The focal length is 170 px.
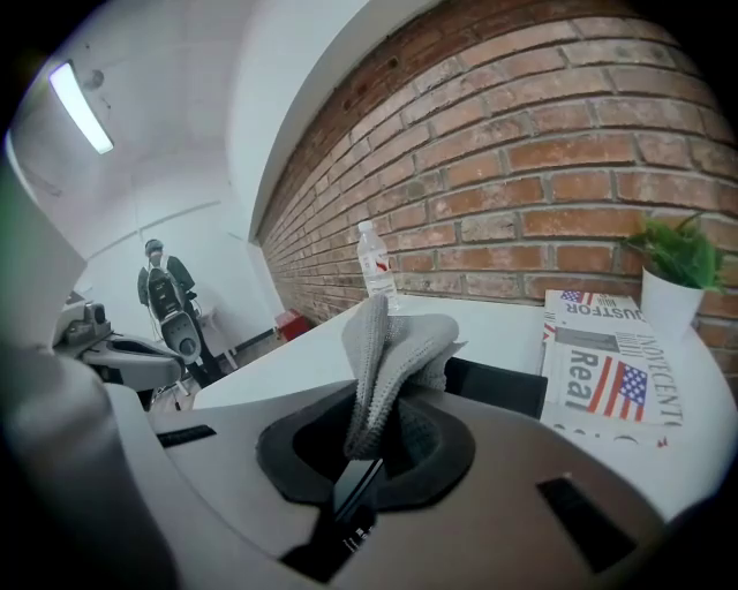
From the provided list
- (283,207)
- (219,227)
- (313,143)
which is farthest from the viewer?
(219,227)

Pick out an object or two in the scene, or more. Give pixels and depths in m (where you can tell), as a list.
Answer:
- telephone (498, 387): 0.077 m
- person (179, 272)
- cloth (392, 341): 0.105 m

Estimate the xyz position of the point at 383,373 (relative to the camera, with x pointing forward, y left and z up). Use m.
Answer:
(0.089, -0.006, -0.043)

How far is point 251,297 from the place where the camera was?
2.228 m

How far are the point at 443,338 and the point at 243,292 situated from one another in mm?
2773

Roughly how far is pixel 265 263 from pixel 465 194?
2615 millimetres

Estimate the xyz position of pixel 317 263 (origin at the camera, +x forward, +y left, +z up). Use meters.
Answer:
(0.915, 0.294, 0.168)

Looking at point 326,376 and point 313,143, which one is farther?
point 313,143

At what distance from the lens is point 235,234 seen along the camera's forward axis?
2.002m

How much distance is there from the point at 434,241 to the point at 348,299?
511 mm

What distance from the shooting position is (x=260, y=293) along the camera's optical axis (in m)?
2.285

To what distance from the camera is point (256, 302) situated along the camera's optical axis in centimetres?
227.4

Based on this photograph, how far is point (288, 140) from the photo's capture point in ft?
1.732

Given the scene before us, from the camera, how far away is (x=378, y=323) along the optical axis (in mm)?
115

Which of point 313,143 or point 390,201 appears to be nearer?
point 390,201

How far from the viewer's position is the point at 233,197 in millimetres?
1903

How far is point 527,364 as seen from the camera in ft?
0.565

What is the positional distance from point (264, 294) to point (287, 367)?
2449 millimetres
